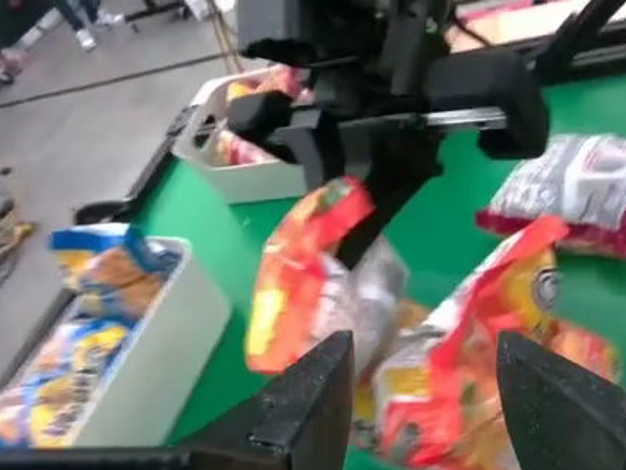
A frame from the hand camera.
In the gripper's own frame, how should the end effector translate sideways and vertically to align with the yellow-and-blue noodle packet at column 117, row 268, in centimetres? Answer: 21.6 cm to the left and 7.0 cm down
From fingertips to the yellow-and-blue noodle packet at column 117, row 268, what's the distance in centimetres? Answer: 33.4 cm
